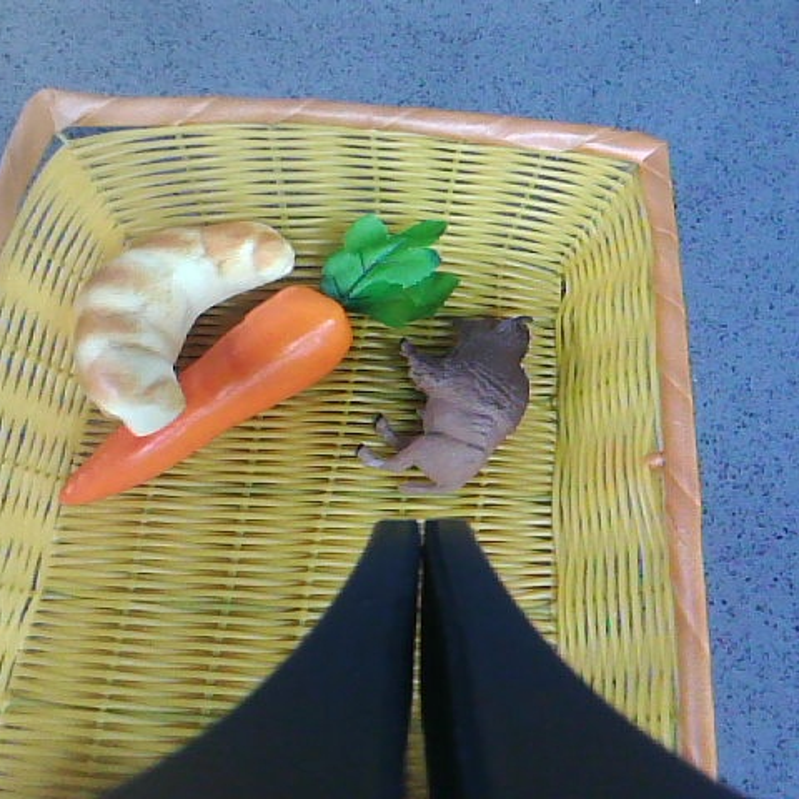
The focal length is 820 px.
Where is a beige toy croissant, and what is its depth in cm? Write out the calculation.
Position in the image: (143, 300)
Endpoints: (92, 400), (231, 221)
Size in pixels = sqrt((231 - 92)^2 + (400 - 221)^2) = 227 px
True size ≈ 10.1 cm
Depth = focal length * true size / size in pixels = 820 * 10.1 / 227 = 36.5 cm
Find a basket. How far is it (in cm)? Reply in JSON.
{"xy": [72, 641], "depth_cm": 33.5}
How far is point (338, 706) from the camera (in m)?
0.069
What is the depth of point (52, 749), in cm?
32.0
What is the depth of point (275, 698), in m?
0.070
